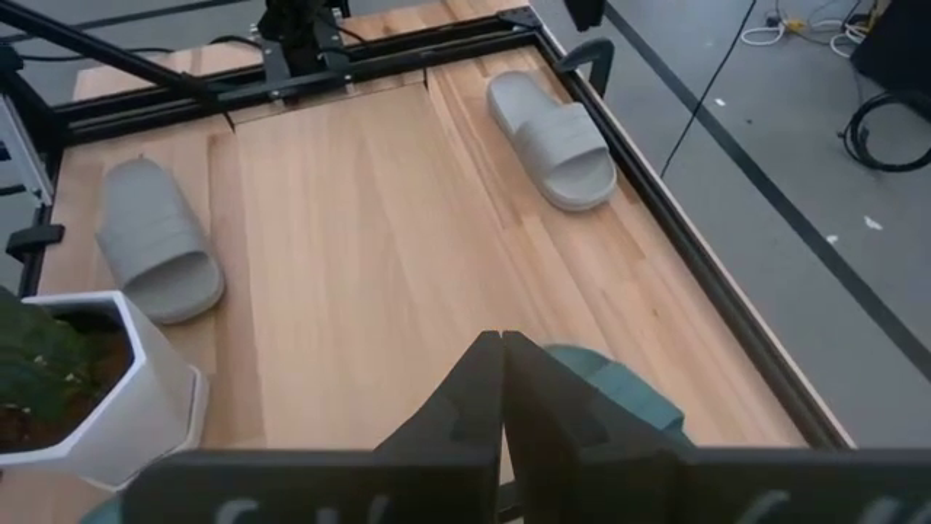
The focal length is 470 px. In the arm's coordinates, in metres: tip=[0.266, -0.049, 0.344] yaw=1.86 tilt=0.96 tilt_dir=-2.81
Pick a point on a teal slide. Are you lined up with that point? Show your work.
Teal slide: pixel (618, 384)
Where the gripper would land if lowered straight down: (499, 519)
Error right in the picture ≈ 0.110 m
Error up in the picture ≈ 0.101 m
Picture right, in the arm's axes = (cos(yaw), sin(yaw)) = (cos(1.86), sin(1.86)) = (-0.285, 0.958)
Picture up, in the arm's axes = (-sin(yaw), cos(yaw)) = (-0.958, -0.285)
Move = error right × picture right + error up × picture up = 0.110 × (-0.285, 0.958) + 0.101 × (-0.958, -0.285) = (-0.128, 0.077) m
Target = tip + move = (0.266, -0.049) + (-0.128, 0.077) = (0.138, 0.028) m
Length of the move = √((-0.128)² + 0.077²) = 0.149 m
Lined up (within 0.02 m)? 0.149 ≥ 0.02, so no
